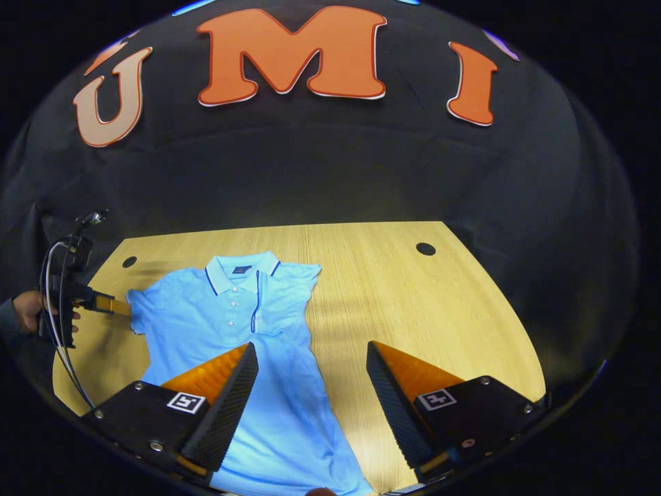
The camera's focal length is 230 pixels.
Locate a can with one point.
Answer: There isn't a can in this view.
Judge whether the point at x=471, y=312 lies more than 20 cm away from the camera. Write 1 for yes and 0 for no.
Answer: 1
For this image, is the point at x=399, y=142 less than 25 cm away from the camera? Write 1 for yes and 0 for no.
Answer: 0
Need depth of the wooden table @ x=430, y=311 from the camera.
Answer: The depth is 36 cm.
